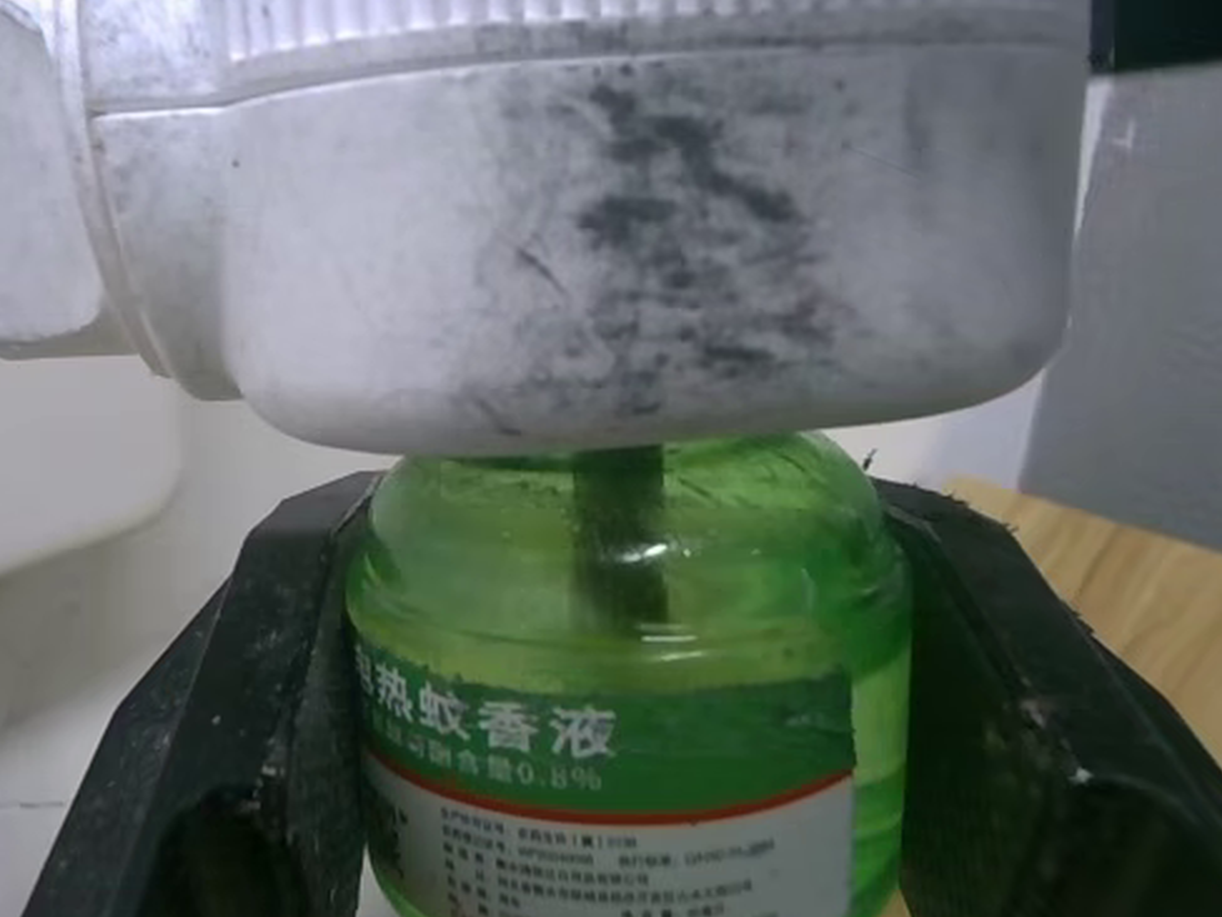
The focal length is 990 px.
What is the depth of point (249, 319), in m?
0.06
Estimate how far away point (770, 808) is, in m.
0.06
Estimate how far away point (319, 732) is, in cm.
6.4
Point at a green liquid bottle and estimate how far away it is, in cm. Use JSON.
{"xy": [627, 720], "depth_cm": 6.0}
